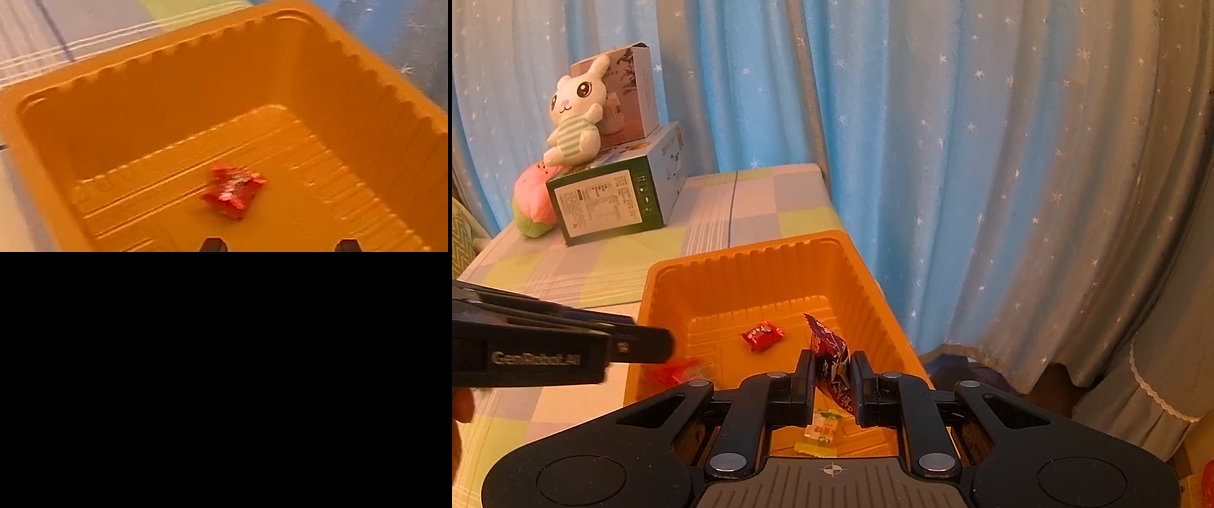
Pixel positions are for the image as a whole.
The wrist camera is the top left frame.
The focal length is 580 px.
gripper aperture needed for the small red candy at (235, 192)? 0.029 m.
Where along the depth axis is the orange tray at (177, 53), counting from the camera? 0.327 m.
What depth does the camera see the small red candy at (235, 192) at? 0.313 m.
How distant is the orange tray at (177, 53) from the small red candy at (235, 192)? 0.086 m.
